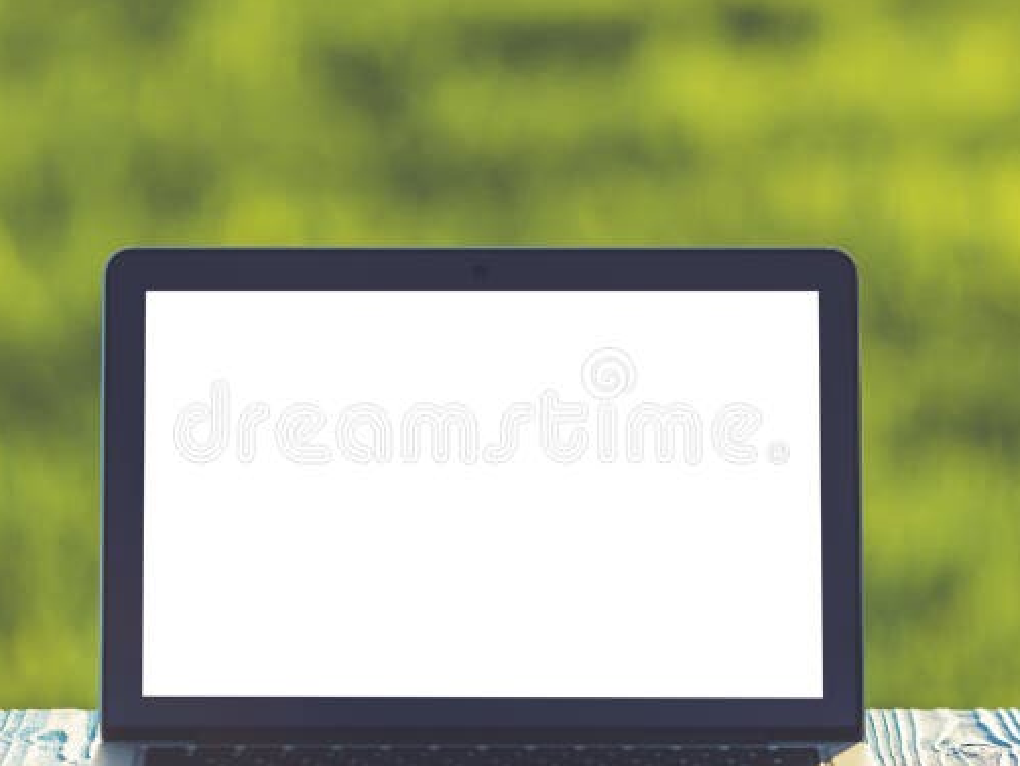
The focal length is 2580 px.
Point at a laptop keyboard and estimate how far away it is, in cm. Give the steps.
Position in the image: (484, 762)
Edges: (143, 762), (819, 762)
Apparent size = 819 - 143 = 676 px
Real size ≈ 27.4 cm
Depth = focal length × real size / apparent size = 2580 × 27.4 / 676 = 104.6 cm
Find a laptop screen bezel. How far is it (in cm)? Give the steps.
Position in the image: (472, 712)
Edges: (106, 492), (856, 504)
Apparent size = √((856 - 106)² + (504 - 492)²) = 750 px
Real size ≈ 30.8 cm
Depth = focal length × real size / apparent size = 2580 × 30.8 / 750 = 106.0 cm
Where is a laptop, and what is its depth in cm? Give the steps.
Position in the image: (484, 547)
Edges: (106, 541), (856, 553)
Apparent size = √((856 - 106)² + (553 - 541)²) = 750 px
Real size ≈ 30.9 cm
Depth = focal length × real size / apparent size = 2580 × 30.9 / 750 = 106.3 cm
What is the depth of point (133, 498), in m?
1.06
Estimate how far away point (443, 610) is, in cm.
106.2
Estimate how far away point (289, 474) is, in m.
1.07
